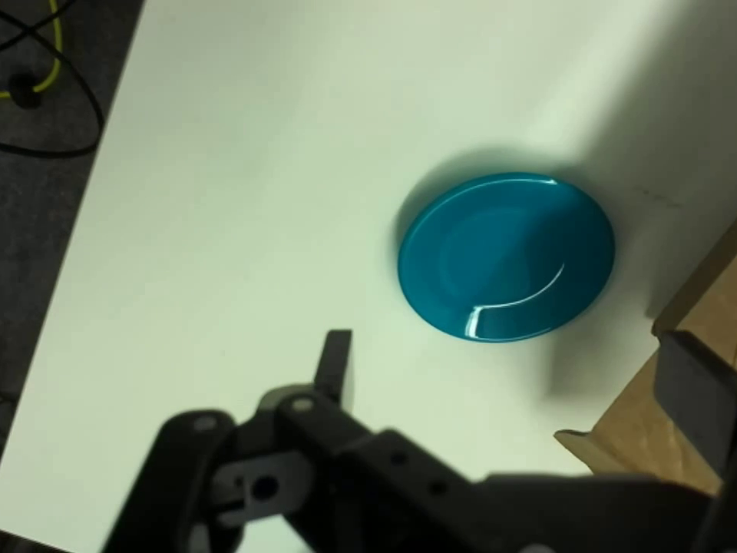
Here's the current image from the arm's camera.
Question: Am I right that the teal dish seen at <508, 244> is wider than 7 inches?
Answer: nope

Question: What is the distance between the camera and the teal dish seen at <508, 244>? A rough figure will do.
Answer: 10 inches

